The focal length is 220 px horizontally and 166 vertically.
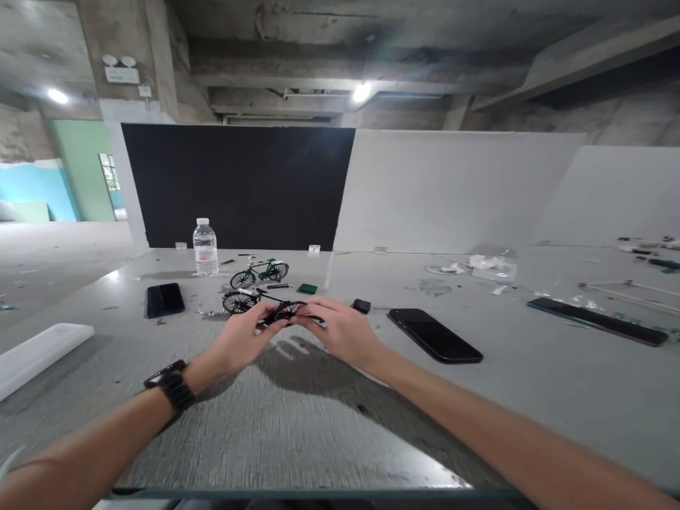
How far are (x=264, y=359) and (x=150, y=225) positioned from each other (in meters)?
0.825

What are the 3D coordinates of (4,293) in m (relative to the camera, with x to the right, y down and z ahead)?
(-2.670, 0.444, 1.018)

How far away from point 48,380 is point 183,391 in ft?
0.718

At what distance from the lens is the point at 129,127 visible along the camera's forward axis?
1.808 ft

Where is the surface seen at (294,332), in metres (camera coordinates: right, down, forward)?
(-0.085, 0.191, 0.408)

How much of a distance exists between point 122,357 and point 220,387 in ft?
0.562

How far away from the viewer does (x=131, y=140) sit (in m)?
0.566

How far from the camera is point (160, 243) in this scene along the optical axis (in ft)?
2.477

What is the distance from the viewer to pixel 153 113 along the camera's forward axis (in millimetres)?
1336

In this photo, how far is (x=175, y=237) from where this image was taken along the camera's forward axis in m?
0.778

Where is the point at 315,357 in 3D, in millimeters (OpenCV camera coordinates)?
(-42, 216, 362)

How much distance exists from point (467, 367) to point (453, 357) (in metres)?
0.021

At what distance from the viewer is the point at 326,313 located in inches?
12.72

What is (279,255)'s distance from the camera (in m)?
0.868

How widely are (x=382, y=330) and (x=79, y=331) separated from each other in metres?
0.539

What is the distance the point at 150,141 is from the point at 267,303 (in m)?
0.894

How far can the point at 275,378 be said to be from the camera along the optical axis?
30.2 centimetres

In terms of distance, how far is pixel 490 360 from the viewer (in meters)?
0.460
